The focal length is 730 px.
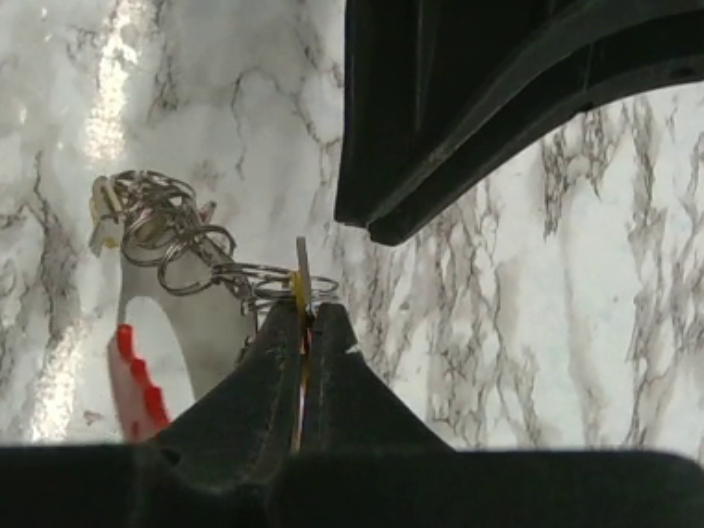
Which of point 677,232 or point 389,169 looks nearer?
point 389,169

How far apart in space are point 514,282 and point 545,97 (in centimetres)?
25.5

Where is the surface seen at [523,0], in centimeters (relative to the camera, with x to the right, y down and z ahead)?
(4.9, -7.4, 20.3)

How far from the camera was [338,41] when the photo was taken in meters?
0.40

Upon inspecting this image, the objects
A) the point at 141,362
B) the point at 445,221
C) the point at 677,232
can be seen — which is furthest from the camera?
the point at 677,232

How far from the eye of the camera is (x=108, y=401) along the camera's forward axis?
35.2cm

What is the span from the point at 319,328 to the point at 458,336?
0.34 metres

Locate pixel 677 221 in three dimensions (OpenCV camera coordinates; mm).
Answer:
(246, -32, 552)

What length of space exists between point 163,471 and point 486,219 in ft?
1.42

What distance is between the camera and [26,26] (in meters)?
0.32

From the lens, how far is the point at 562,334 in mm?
499

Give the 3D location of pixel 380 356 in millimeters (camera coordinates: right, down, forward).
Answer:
(17, 54, 427)

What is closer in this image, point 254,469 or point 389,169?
point 254,469

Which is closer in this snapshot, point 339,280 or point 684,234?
point 339,280

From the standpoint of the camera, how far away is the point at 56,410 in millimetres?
341

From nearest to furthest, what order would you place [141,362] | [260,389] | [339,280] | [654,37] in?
1. [260,389]
2. [654,37]
3. [141,362]
4. [339,280]

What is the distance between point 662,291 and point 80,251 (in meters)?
0.42

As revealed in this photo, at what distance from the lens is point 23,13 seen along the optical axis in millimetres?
321

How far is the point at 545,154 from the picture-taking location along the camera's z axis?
1.582ft

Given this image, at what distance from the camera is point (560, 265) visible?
0.49 meters

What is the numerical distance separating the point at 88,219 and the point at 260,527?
0.32 m

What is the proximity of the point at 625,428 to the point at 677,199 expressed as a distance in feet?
0.58

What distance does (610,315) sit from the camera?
1.710ft
